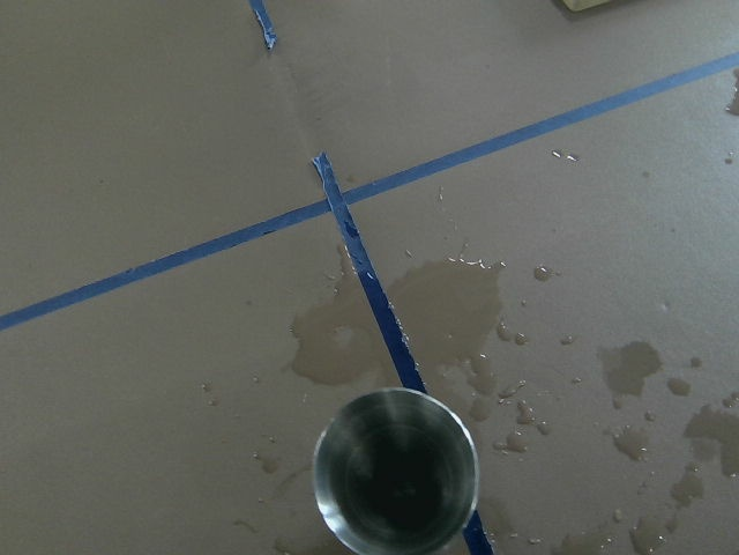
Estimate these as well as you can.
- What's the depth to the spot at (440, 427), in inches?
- The spot at (440, 427) sits about 6.8 in away.
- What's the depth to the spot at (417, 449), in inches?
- Depth: 7.2 in.
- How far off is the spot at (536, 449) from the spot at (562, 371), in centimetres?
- That's roughly 4.2 cm.
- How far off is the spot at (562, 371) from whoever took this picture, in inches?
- The camera is 10.9 in from the spot at (562, 371).
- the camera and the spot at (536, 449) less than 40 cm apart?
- Yes
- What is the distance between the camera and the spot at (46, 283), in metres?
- Roughly 0.333 m from the viewpoint.
